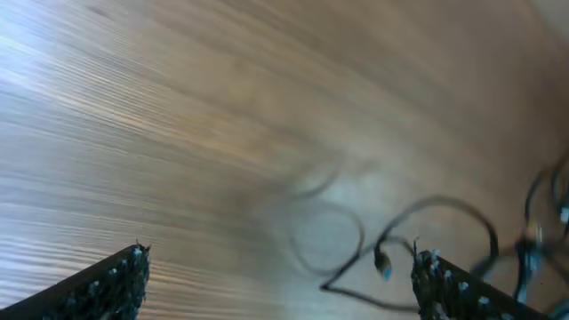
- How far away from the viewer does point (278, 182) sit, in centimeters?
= 33.6
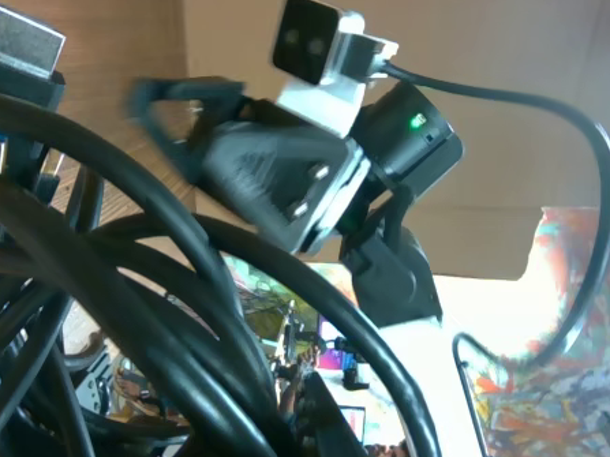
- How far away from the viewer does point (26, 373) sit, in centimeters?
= 10.7
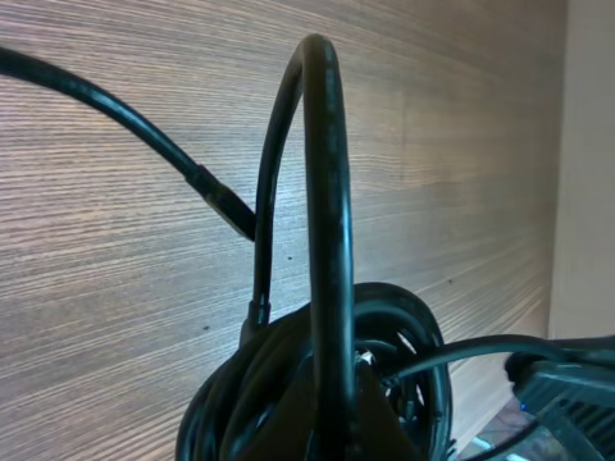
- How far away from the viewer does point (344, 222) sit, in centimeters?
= 7.1
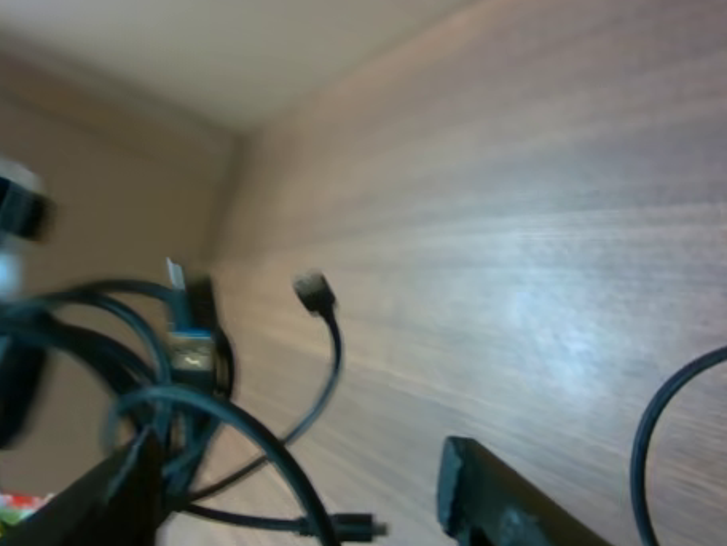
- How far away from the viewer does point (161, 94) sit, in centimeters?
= 94.0
